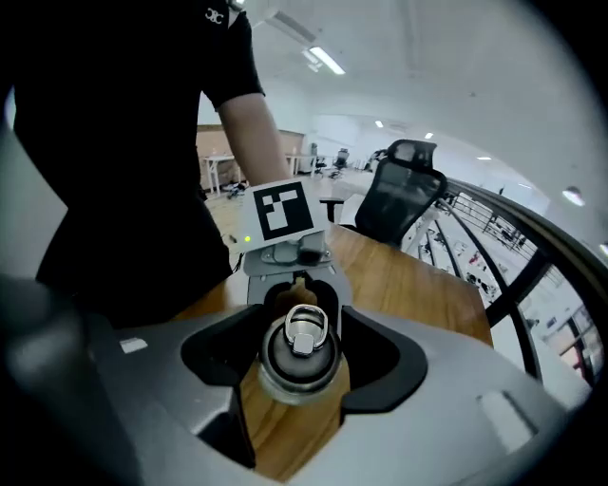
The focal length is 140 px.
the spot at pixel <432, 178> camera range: 22.3 in
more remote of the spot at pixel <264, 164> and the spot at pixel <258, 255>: the spot at pixel <264, 164>
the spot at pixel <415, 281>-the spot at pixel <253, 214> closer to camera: the spot at pixel <253, 214>
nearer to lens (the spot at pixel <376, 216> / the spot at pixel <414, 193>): the spot at pixel <414, 193>
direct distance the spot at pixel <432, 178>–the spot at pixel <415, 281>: 24.9 in
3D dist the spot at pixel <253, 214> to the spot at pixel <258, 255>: 1.8 in
